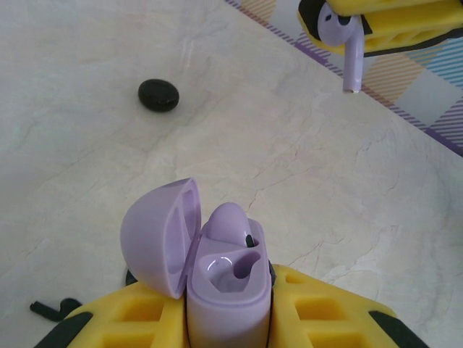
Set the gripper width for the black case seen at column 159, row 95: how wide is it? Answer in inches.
1.9 in.
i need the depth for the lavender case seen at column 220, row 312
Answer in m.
0.058 m.
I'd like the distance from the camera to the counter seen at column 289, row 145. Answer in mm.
381 mm.
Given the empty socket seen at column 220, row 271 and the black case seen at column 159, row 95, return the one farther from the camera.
The black case.
